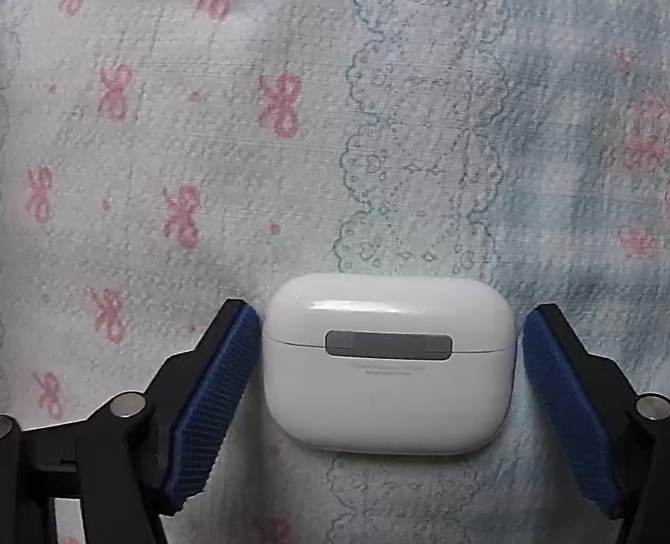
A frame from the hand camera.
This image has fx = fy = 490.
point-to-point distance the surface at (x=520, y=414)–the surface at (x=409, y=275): 4.7 cm
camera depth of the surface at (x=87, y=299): 12.5 cm
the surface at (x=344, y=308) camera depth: 10.6 cm
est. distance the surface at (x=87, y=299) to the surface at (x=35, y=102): 5.9 cm
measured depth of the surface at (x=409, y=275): 11.6 cm
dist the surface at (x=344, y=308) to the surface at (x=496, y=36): 7.5 cm
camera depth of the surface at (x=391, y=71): 11.0 cm
